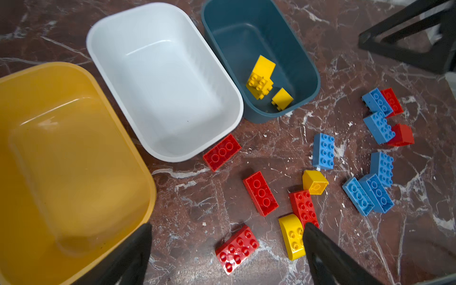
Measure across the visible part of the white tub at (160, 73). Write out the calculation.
Real size ~ 16.3 cm
Edge pixels: (118, 104), (211, 50)
Size in the image = sqrt((211 - 118)**2 + (104 - 50)**2) = 108 px
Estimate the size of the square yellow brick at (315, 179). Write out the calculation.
Real size ~ 4.4 cm
Edge pixels: (315, 170), (315, 194)
Size in the image = 194 - 170 = 24 px
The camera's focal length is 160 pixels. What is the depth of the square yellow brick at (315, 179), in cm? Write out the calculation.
Distance from the camera = focal length * real size / size in the image = 160 * 4.4 / 24 = 29.3 cm
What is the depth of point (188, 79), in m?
0.317
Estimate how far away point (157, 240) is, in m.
0.245
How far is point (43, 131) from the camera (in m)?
0.247
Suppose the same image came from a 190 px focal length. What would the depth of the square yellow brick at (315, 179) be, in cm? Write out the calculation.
Distance from the camera = focal length * real size / size in the image = 190 * 4.4 / 24 = 34.8 cm
